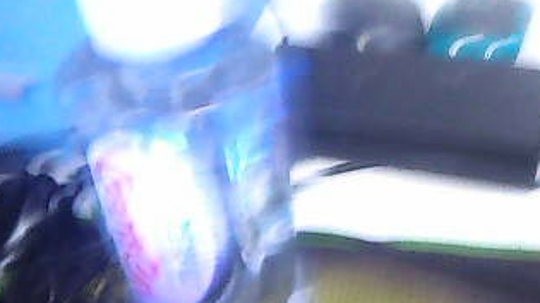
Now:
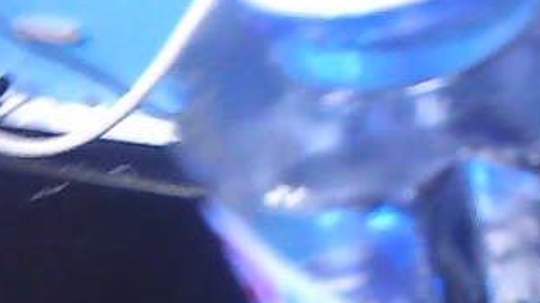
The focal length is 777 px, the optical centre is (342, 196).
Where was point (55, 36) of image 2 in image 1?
out of view
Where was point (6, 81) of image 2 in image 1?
out of view
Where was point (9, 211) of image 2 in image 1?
out of view
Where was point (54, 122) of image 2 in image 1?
out of view
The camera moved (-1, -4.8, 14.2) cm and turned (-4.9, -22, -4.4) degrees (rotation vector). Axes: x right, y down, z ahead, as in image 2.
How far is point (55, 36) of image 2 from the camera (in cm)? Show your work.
Match in image 1: out of view, so can't triangulate
Depth ≈ 34.8 cm
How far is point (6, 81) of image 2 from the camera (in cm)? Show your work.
Match in image 1: out of view, so can't triangulate
Depth ≈ 39.5 cm
